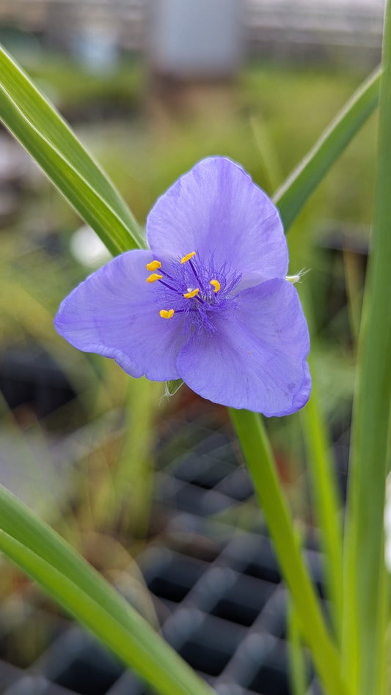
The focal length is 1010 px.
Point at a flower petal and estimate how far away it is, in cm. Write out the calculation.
Location: (254, 353)
Edges: (211, 400), (299, 302)
Size in pixels = sqrt((299 - 211)**2 + (400 - 302)**2) = 132 px
Actual size ~ 2.1 cm
Distance = focal length * actual size / size in pixels = 1010 * 2.1 / 132 = 16.1 cm
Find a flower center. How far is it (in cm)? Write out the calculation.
Location: (192, 289)
Edges: (147, 279), (232, 298)
Size in pixels = sqrt((232 - 147)**2 + (298 - 279)**2) = 87 px
Actual size ~ 1.5 cm
Distance = focal length * actual size / size in pixels = 1010 * 1.5 / 87 = 17.4 cm
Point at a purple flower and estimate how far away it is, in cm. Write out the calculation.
Location: (202, 298)
Edges: (147, 218), (284, 414)
Size in pixels = sqrt((284 - 147)**2 + (414 - 218)**2) = 239 px
Actual size ~ 3.8 cm
Distance = focal length * actual size / size in pixels = 1010 * 3.8 / 239 = 16.1 cm
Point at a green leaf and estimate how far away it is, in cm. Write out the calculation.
Location: (324, 502)
Edges: (311, 366), (340, 643)
Size in pixels = sqrt((340 - 311)**2 + (643 - 366)**2) = 279 px
Actual size ~ 6.4 cm
Distance = focal length * actual size / size in pixels = 1010 * 6.4 / 279 = 23.2 cm
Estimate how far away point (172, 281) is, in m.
0.169
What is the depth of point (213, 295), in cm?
16.9
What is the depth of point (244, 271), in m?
0.162
